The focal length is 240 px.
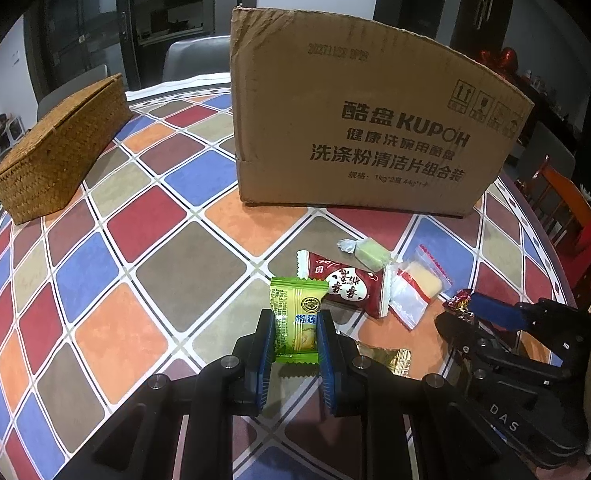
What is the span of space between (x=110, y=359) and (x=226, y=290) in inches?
3.99

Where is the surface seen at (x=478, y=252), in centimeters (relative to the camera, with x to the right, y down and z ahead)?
(18.5, 1.0, 19.5)

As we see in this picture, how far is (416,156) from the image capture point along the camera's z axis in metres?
0.158

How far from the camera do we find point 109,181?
0.718 feet

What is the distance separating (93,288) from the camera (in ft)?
0.468

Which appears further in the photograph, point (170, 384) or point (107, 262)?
point (107, 262)

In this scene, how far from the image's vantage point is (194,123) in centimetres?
29.7

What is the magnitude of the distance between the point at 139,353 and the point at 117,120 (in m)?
0.376

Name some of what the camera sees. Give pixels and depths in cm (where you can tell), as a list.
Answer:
- tall cardboard box (357,117): 13.5 cm
- woven lidded basket (61,149)
- round table (140,224): 18.4 cm
- chair (562,200)

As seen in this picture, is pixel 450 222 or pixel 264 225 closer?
pixel 264 225

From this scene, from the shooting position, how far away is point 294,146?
0.503 feet

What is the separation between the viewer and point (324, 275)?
0.148 metres

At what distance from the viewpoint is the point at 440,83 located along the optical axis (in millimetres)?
108

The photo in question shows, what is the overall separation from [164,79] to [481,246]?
0.738 metres

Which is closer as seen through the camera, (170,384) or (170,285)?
(170,384)

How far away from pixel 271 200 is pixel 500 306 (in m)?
0.198

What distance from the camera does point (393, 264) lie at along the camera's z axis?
17.3 cm

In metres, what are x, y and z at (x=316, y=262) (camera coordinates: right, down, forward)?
(0.013, 0.015, 0.155)
